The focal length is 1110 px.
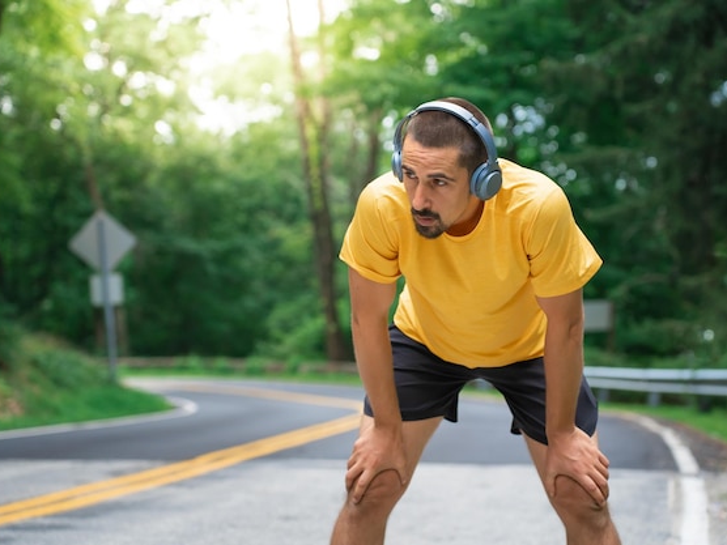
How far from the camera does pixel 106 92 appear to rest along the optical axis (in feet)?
102

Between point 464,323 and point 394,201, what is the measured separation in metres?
0.58

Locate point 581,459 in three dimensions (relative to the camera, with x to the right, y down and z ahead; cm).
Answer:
(71, 61, 359)

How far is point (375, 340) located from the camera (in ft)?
11.8

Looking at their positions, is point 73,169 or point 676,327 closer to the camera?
point 676,327

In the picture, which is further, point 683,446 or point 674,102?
point 674,102

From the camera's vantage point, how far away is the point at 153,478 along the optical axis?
326 inches

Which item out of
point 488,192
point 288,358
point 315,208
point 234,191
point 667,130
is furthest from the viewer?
point 234,191

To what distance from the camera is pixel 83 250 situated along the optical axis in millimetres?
18299

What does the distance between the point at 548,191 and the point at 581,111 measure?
24295mm

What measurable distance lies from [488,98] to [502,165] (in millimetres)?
25182

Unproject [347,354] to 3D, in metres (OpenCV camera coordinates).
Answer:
(-0.53, 2.69, 36.25)

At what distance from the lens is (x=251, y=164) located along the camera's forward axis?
48630 millimetres

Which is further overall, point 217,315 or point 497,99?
point 217,315

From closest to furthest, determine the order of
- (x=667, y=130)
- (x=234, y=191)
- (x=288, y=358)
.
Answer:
(x=667, y=130), (x=288, y=358), (x=234, y=191)

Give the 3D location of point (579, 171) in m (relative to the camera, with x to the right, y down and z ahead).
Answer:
(5.25, -2.44, 26.90)

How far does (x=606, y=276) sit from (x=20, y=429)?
792 inches

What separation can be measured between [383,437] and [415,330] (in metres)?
0.62

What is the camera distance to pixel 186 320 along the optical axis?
51.2m

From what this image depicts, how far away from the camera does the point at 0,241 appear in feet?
124

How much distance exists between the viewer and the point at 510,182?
358cm

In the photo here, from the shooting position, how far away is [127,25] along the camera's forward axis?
35.3 m

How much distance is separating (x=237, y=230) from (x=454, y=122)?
155 feet
